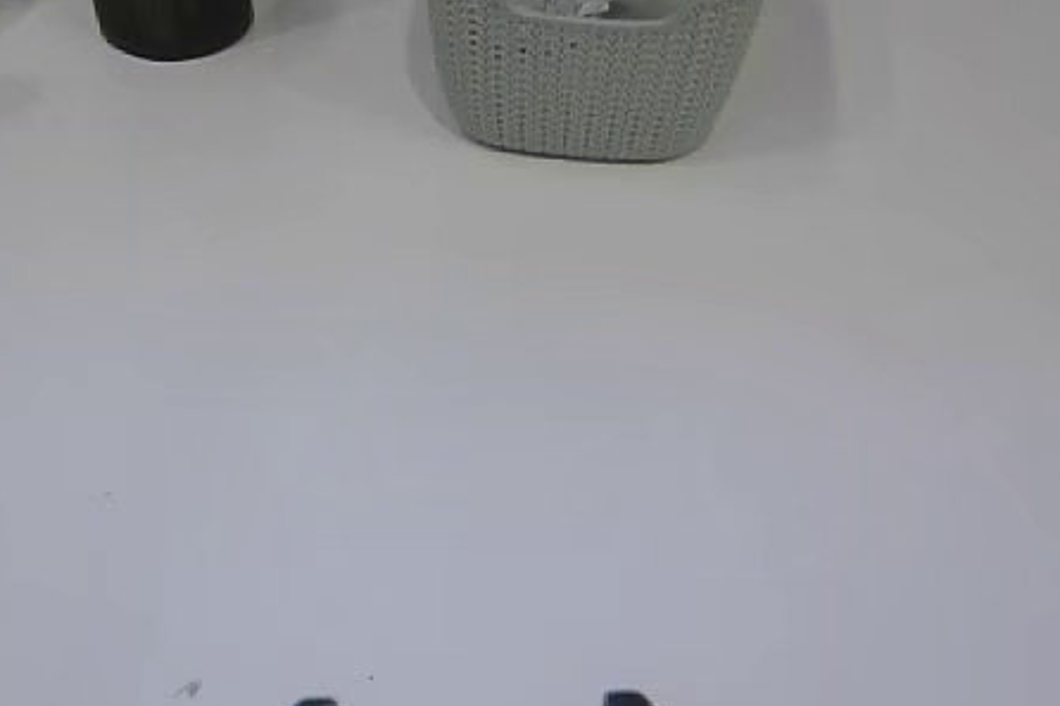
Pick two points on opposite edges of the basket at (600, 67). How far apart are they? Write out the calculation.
Real size ≈ 13.5 cm
Edge pixels: (436, 61), (745, 61)
Size in pixels = 745 − 436 = 309 px
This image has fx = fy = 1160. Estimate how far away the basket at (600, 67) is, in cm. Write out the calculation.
Depth = focal length × real size ÷ size in pixels = 1160 × 13.5 ÷ 309 = 50.7 cm
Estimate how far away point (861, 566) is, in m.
0.40
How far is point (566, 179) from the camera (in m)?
0.54
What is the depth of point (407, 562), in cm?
40.0
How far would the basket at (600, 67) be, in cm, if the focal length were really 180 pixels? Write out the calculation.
Depth = focal length × real size ÷ size in pixels = 180 × 13.5 ÷ 309 = 7.9 cm
